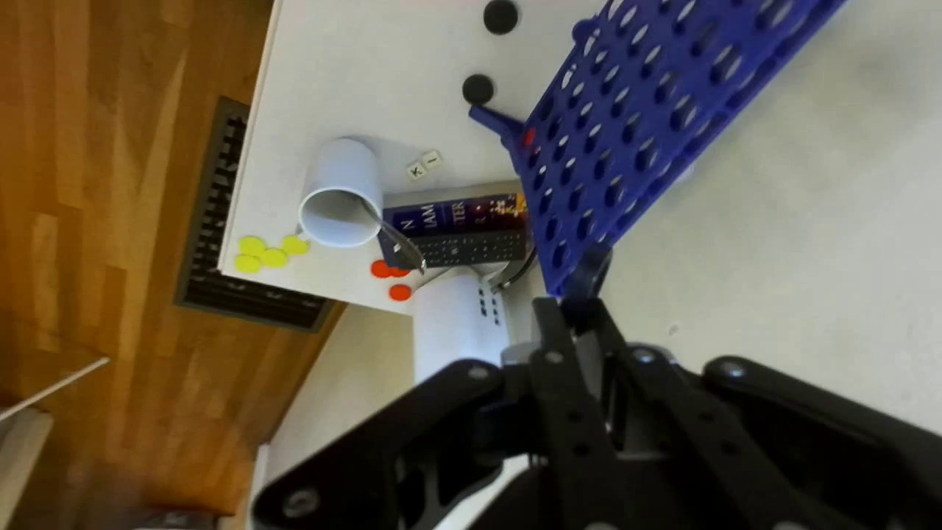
> The white mug less wide than 30 millimetres? (yes/no)
no
> How far back from the lens is the black token at pixel [498, 28]? (in mm)
approximately 508 millimetres
> please estimate depth for the white mug
(in mm)
approximately 511 millimetres
> Estimate the physical length of the white mug from the picture. (in mm)
approximately 113 millimetres
